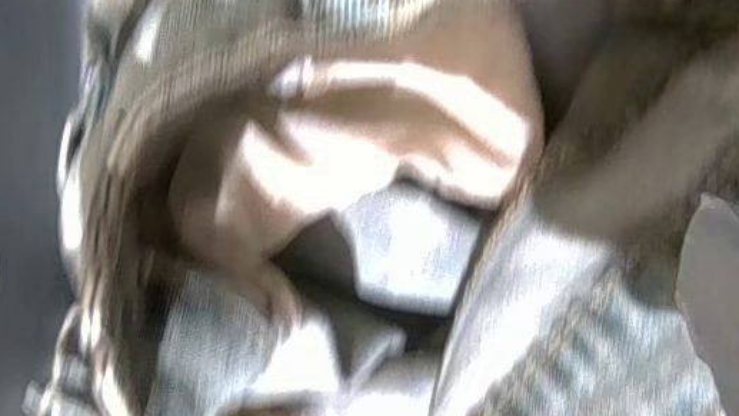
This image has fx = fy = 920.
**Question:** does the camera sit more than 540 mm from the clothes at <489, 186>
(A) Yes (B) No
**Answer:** B

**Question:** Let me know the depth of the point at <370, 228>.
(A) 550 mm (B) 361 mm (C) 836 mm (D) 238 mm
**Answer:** D

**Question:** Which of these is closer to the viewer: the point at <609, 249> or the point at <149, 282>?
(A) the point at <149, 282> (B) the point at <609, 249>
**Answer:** A

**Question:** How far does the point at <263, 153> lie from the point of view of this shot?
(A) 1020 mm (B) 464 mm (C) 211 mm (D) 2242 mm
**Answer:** C

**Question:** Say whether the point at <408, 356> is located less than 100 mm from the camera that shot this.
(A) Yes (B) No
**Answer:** B

